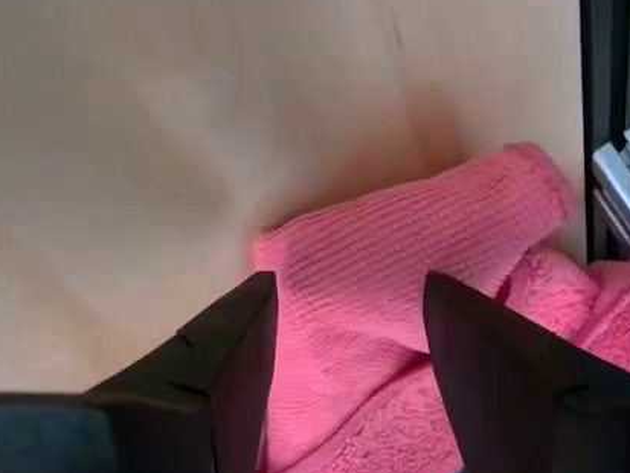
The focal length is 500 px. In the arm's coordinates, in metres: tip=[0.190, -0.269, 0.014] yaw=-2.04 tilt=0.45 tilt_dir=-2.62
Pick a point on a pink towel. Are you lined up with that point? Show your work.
Pink towel: pixel (354, 292)
Where the gripper would land: (344, 278)
Gap right in the picture ≈ 0.003 m
Gap up in the picture ≈ -0.003 m
Picture right, in the arm's axes = (cos(yaw), sin(yaw)) = (cos(-2.04), sin(-2.04)) = (-0.452, -0.892)
Picture up, in the arm's axes = (-sin(yaw), cos(yaw)) = (0.892, -0.452)
Move = gap right × picture right + gap up × picture up = 0.003 × (-0.452, -0.892) + (-0.003) × (0.892, -0.452) = (-0.004, -0.001) m
Goal = tip + move = (0.190, -0.269) + (-0.004, -0.001) = (0.186, -0.270) m
Length of the move = √((-0.004)² + (-0.001)²) = 0.004 m
Lined up (within 0.02 m)? 0.004 < 0.02, so yes
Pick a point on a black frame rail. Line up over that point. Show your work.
Black frame rail: pixel (606, 86)
Where the gripper would land: (344, 278)
Gap right in the picture ≈ 0.091 m
Gap up in the picture ≈ 0.028 m
Picture right, in the arm's axes = (cos(yaw), sin(yaw)) = (cos(-2.04), sin(-2.04)) = (-0.452, -0.892)
Picture up, in the arm's axes = (-sin(yaw), cos(yaw)) = (0.892, -0.452)
Move = gap right × picture right + gap up × picture up = 0.091 × (-0.452, -0.892) + 0.028 × (0.892, -0.452) = (-0.016, -0.094) m
Goal = tip + move = (0.190, -0.269) + (-0.016, -0.094) = (0.174, -0.363) m
Length of the move = √((-0.016)² + (-0.094)²) = 0.095 m
Already lined up (within 0.02 m)? 0.095 ≥ 0.02, so no
